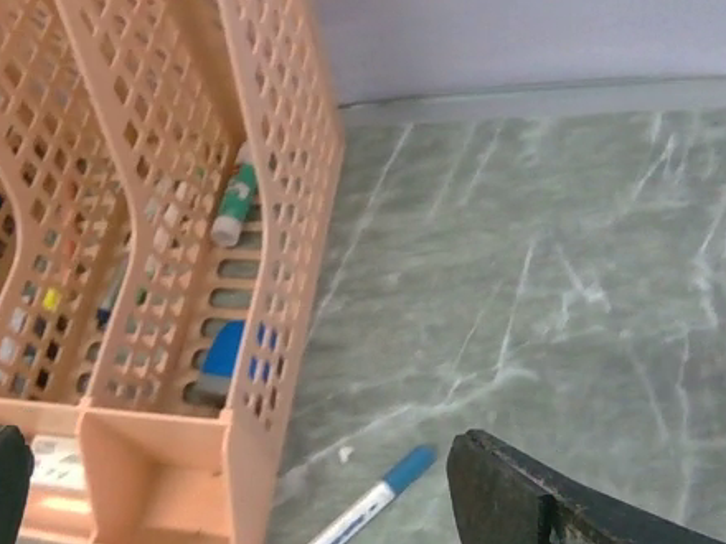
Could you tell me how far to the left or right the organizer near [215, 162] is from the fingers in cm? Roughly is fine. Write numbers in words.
Three centimetres to the left

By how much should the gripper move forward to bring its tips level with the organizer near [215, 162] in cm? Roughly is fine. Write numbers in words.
Thirty-five centimetres

